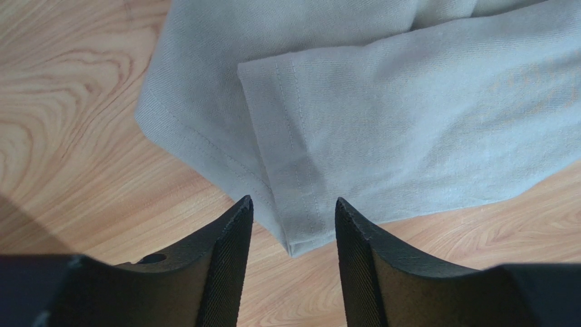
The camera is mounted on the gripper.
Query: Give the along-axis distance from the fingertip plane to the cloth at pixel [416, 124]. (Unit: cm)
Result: 3.1
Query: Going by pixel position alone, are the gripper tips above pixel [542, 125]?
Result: no
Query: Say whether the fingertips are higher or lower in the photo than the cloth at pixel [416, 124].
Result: lower
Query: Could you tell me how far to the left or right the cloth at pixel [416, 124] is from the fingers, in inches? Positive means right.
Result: 2.4
